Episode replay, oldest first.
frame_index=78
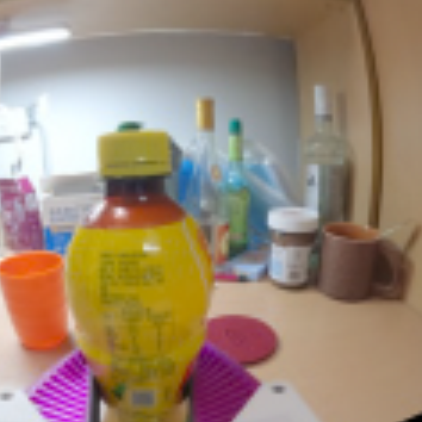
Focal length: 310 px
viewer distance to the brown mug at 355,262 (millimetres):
397
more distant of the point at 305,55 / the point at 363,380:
point at 305,55
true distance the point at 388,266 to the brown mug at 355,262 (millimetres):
81
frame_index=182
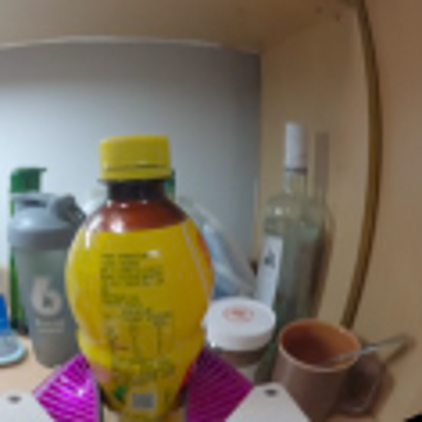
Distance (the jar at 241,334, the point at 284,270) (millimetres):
112
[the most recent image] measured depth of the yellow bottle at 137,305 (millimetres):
84
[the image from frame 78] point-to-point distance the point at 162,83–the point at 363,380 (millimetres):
706
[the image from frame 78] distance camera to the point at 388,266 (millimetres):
422
